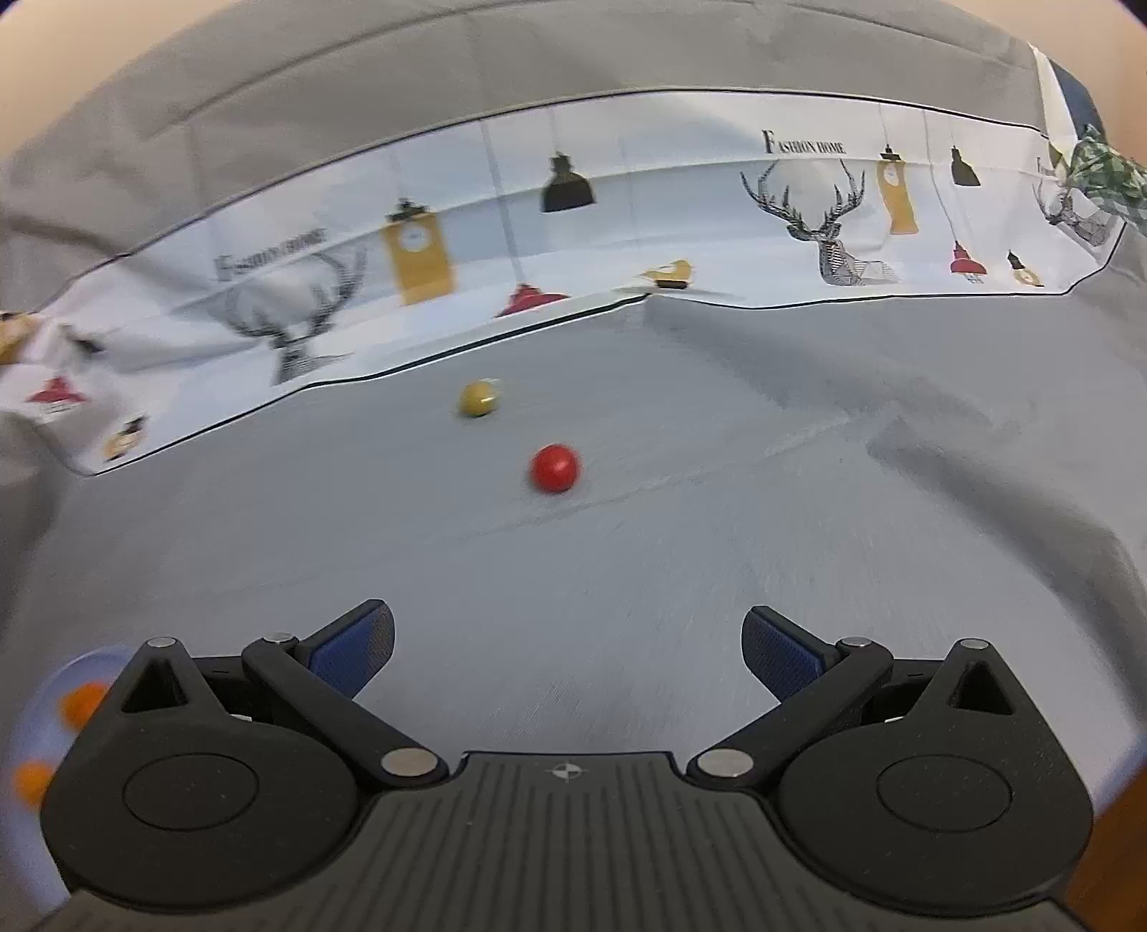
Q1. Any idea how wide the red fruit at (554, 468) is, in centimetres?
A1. 3.2 centimetres.

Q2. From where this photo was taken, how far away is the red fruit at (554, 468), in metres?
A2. 0.333 metres.

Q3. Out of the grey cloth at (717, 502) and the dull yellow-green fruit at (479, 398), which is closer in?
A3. The grey cloth.

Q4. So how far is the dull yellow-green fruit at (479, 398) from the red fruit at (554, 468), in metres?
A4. 0.099 metres.

